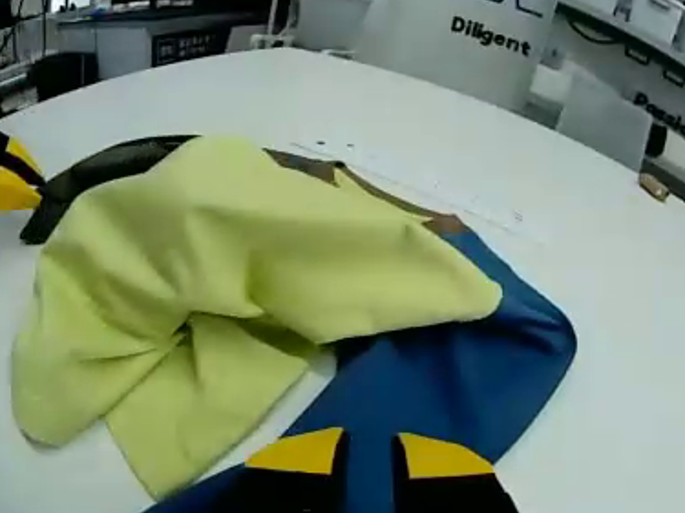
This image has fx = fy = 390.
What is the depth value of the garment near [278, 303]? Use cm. approximately 18.8 cm
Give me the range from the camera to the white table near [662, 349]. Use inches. approximately 9.5 in
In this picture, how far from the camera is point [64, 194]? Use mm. approximately 250 mm
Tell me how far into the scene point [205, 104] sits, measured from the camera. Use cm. approximately 48.6 cm
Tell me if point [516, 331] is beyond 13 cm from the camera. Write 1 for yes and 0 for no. 1
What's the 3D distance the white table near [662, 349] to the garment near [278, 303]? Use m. approximately 0.316 m
